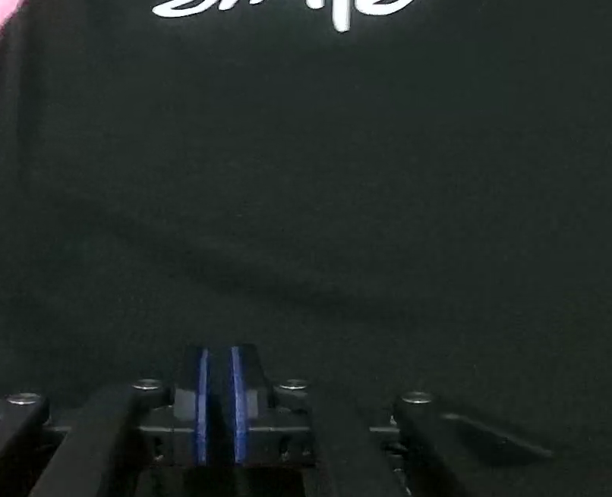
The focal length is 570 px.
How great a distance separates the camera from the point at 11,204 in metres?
0.23

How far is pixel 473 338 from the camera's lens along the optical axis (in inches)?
6.83

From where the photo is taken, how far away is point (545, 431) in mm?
154

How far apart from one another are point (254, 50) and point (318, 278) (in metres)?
0.13

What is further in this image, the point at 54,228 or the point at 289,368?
the point at 54,228

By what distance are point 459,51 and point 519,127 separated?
0.169ft

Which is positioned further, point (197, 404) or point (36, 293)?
point (36, 293)

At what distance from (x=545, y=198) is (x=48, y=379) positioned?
0.642 feet

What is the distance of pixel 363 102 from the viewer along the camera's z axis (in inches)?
9.28

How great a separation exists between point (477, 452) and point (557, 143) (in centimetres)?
16.8

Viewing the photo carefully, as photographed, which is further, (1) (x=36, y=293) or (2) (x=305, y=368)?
(1) (x=36, y=293)

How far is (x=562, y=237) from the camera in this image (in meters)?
0.19

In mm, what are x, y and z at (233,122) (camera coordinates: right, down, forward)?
(-31, -54, 240)

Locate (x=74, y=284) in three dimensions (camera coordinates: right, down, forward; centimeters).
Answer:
(-9.0, 1.5, 20.9)

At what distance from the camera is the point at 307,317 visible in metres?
0.19

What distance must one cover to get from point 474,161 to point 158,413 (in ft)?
0.53

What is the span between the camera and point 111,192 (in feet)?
0.74

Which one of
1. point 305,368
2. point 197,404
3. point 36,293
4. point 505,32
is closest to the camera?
point 197,404

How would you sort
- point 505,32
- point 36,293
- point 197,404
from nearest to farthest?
point 197,404
point 36,293
point 505,32

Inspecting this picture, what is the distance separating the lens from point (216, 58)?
0.26 metres

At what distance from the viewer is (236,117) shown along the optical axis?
0.791ft

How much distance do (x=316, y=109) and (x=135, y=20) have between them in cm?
13.1

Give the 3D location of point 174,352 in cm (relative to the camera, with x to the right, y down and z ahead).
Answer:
(-4.5, 3.6, 19.0)
